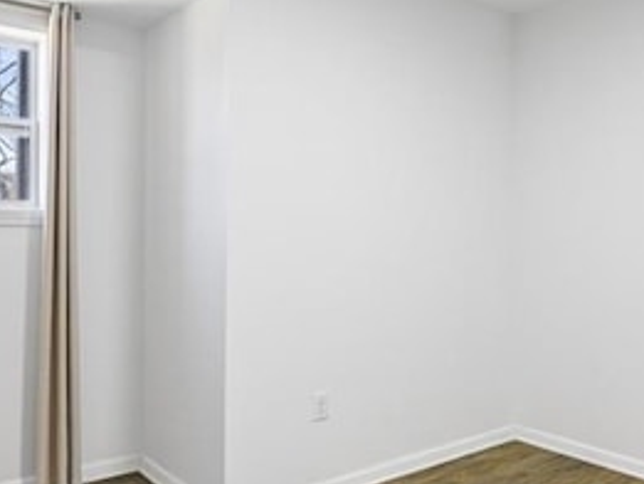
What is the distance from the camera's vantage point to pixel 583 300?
3655 millimetres

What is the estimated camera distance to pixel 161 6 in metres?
3.48

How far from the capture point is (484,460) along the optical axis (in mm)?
3768

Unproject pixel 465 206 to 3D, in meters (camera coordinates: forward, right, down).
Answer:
(3.90, 0.86, -0.21)

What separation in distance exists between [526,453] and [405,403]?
845mm

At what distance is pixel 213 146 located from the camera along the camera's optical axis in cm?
320

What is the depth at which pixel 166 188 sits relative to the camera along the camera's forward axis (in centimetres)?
364

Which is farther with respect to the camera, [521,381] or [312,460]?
[521,381]

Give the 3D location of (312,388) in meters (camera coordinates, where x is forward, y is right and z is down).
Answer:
(3.33, -0.02, 0.70)

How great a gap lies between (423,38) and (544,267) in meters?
1.52

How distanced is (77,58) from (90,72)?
90 mm

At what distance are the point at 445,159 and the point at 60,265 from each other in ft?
6.69

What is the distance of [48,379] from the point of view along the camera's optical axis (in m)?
3.52

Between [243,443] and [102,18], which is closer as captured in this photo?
[243,443]

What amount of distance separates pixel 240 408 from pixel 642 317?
206 cm

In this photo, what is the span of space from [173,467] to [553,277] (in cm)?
228

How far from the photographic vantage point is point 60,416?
11.6 ft

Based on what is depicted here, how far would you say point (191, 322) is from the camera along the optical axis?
3.39m

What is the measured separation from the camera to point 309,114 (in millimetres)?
3289

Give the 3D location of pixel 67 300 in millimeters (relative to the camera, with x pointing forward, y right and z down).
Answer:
(3566, -1187, 276)
